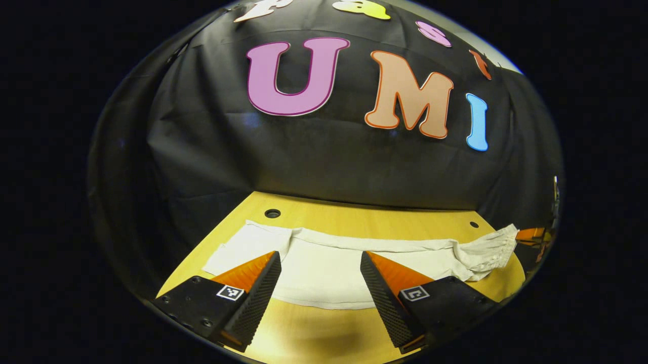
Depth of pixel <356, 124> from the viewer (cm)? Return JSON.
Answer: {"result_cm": 41.8}
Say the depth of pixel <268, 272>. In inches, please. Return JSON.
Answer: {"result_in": 4.1}
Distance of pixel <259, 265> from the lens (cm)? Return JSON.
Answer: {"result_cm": 10.9}
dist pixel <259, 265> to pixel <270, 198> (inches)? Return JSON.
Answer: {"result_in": 19.5}
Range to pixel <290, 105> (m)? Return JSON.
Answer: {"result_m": 0.396}
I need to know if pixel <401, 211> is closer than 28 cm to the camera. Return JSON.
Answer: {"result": false}
